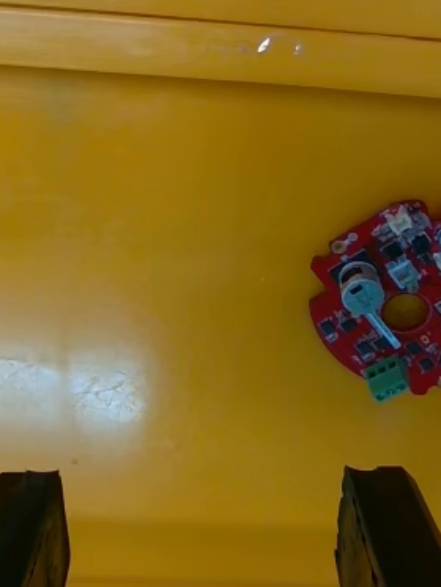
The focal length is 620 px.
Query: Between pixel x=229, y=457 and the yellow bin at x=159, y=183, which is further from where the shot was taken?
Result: Pixel x=229, y=457.
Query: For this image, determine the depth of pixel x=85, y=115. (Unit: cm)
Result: 22.6 cm.
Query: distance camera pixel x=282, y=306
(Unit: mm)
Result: 269 mm.
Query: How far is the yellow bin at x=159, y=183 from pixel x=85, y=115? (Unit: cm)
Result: 3.9 cm.
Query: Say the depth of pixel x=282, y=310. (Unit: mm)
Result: 270 mm.
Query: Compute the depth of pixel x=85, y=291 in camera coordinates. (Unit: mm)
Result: 262 mm.
